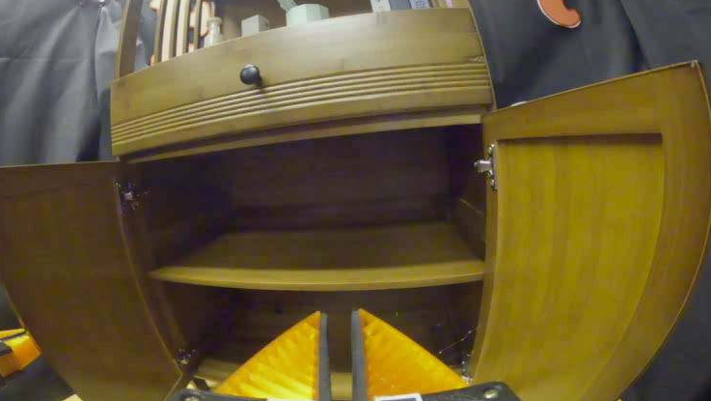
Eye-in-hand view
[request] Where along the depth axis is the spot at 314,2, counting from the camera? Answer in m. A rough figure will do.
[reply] Estimated at 0.62 metres.
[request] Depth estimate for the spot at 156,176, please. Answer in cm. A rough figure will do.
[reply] Its depth is about 47 centimetres.
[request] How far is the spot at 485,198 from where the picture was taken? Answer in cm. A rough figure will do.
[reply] It's roughly 41 centimetres from the lens.
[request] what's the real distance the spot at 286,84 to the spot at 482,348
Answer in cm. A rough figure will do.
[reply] Around 49 centimetres.
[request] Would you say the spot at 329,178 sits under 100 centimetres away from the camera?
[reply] Yes.
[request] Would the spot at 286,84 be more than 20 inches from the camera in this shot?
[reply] No.
